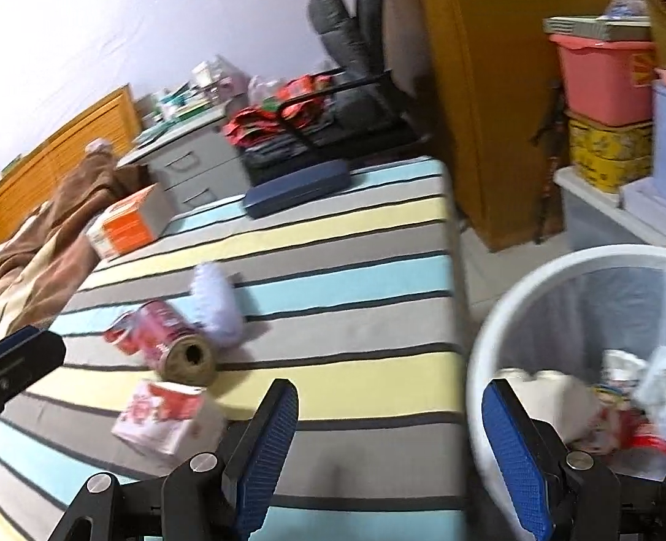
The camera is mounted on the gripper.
In camera coordinates, the can located at 173,348 has a depth of 0.248m.
From the camera's viewpoint, the closer of the white bin located at 640,378 and the surface at 564,489 is the surface at 564,489.
For the surface at 99,479 versus the surface at 76,193, closer to the camera is the surface at 99,479.
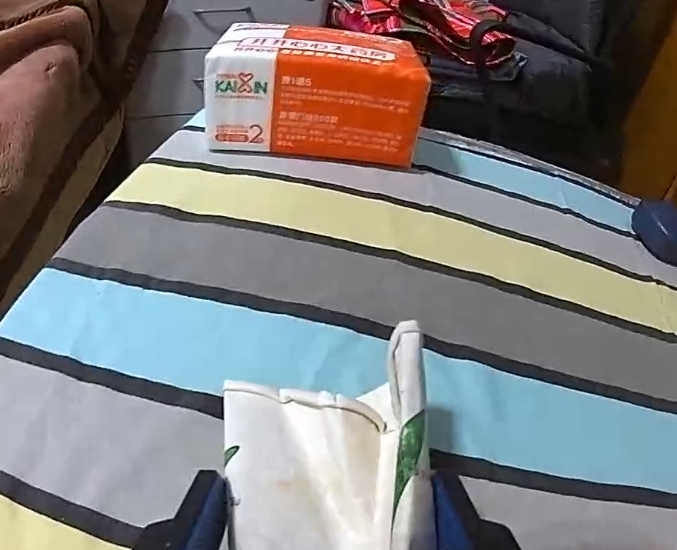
In camera coordinates, the crumpled white paper bag located at 324,538 has a depth of 0.090m.
From the camera's viewpoint, the closer of the striped table located at 332,261 and the orange tissue pack located at 316,99 is the striped table.
For the surface at 403,244 versus the surface at 113,140, closer to the camera is the surface at 403,244.
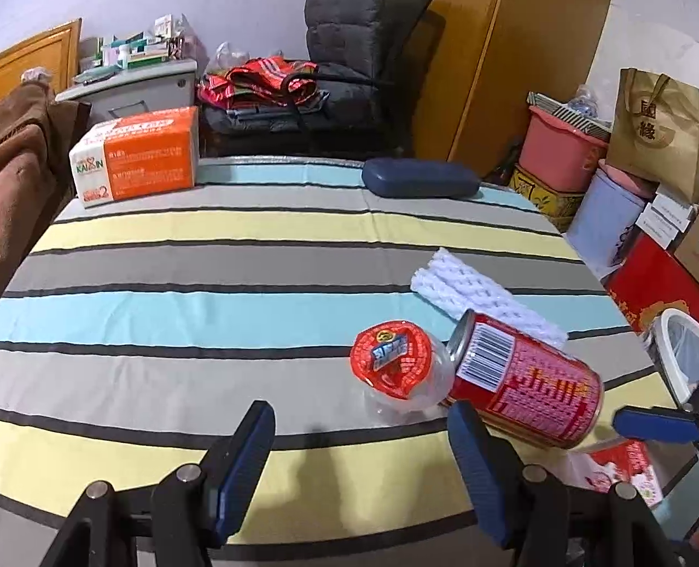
In camera coordinates, the pink bucket located at 562,148 has a depth of 0.736m.
From the camera's viewpoint, the closer of the red drink can located at 526,378 and the orange tissue box located at 138,159 is the red drink can.
For the surface at 365,109 versus the red foil lid located at 398,364, closer to the camera is the red foil lid located at 398,364.
